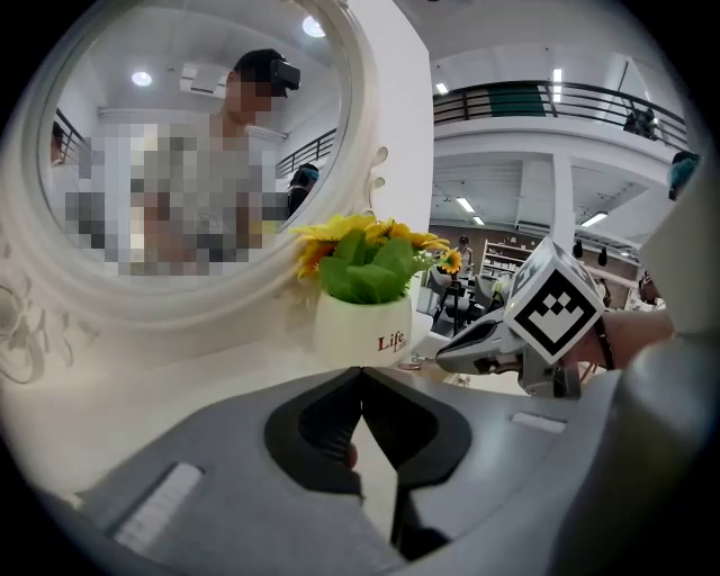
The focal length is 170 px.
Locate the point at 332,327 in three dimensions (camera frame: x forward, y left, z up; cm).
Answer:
(17.1, 2.7, -4.3)

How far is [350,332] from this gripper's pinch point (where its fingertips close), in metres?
0.05

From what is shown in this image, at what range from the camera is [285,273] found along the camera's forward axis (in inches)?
7.75

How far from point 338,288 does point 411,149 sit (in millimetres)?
448

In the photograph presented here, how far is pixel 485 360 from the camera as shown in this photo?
0.501ft

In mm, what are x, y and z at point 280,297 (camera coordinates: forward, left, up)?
(210, 102, -14)

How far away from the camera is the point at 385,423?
80 millimetres

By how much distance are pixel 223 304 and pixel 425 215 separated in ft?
1.99

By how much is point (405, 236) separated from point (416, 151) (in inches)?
16.75

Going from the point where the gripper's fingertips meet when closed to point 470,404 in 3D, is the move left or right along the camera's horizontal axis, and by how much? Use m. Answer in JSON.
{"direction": "right", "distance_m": 0.039}

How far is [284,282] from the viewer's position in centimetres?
20.1

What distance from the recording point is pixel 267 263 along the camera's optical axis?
17.8 cm

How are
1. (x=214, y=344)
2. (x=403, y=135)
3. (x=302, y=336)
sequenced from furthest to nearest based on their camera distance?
(x=403, y=135) → (x=302, y=336) → (x=214, y=344)

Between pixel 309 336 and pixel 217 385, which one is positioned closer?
pixel 217 385

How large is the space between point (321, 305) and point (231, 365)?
12.8 centimetres

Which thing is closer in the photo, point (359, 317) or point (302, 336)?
point (359, 317)

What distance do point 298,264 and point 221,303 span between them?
0.10 m

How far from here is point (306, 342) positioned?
8.57 inches

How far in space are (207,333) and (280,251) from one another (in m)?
0.13

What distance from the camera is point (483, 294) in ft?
4.99

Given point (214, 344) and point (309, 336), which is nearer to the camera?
point (214, 344)

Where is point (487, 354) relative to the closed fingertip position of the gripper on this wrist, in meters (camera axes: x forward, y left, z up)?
(0.037, -0.128, -0.019)

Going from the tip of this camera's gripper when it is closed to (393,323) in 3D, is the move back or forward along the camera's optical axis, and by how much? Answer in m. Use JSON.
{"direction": "forward", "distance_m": 0.062}

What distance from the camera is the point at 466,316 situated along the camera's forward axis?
6.333 ft

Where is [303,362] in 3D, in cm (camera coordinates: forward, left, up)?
(18.1, 6.4, -8.8)

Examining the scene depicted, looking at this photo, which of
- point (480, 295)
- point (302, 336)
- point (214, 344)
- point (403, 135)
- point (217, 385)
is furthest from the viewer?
point (480, 295)

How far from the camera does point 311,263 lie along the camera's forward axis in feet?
0.64
